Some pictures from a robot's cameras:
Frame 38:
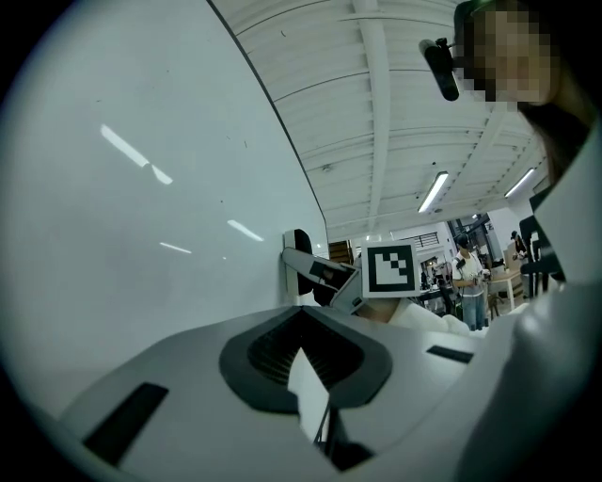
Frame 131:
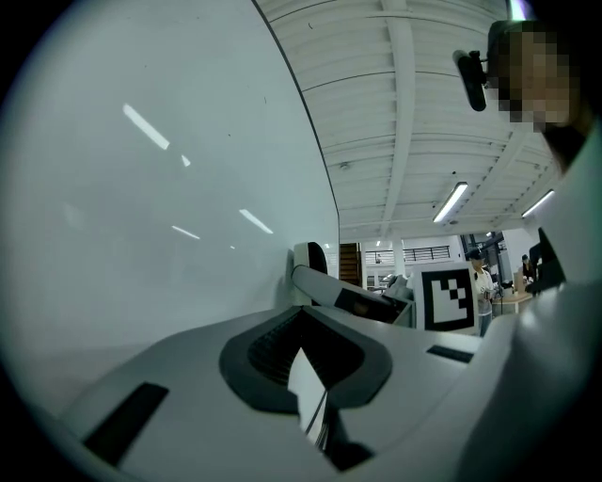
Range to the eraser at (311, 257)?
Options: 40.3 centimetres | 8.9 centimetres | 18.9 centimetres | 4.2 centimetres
18.9 centimetres
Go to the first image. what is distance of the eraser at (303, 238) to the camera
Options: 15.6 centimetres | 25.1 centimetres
25.1 centimetres
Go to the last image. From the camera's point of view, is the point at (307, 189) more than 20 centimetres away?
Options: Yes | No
Yes
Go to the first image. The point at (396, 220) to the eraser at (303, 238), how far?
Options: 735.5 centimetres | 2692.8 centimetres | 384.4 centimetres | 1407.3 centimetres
384.4 centimetres
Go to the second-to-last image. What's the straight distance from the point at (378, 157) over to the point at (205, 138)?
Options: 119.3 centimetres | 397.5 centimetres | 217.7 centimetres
217.7 centimetres
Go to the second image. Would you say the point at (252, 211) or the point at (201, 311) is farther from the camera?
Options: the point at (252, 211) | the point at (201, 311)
the point at (252, 211)
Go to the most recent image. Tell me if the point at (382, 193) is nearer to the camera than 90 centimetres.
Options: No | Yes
No
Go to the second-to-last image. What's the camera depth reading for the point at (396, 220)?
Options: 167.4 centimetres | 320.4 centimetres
320.4 centimetres
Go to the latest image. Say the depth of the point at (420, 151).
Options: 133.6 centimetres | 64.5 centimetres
133.6 centimetres
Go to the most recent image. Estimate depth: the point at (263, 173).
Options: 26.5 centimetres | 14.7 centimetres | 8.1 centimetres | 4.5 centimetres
14.7 centimetres
